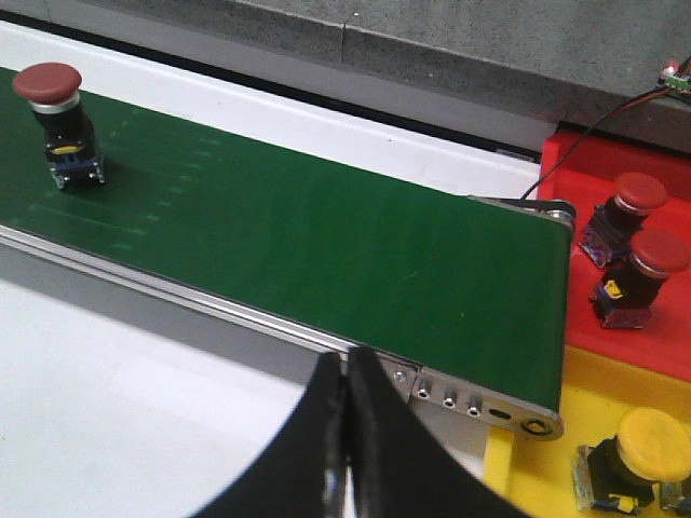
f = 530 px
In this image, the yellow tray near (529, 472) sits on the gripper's right.
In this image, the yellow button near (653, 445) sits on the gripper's right.
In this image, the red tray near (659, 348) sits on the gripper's right.
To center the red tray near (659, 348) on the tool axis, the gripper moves 22.9 cm right and 13.8 cm down.
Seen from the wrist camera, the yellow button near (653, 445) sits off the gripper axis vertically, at 11.4 cm down.
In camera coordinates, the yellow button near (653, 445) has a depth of 26.6 cm.
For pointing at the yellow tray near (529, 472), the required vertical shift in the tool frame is down.
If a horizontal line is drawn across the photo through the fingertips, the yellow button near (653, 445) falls below it.
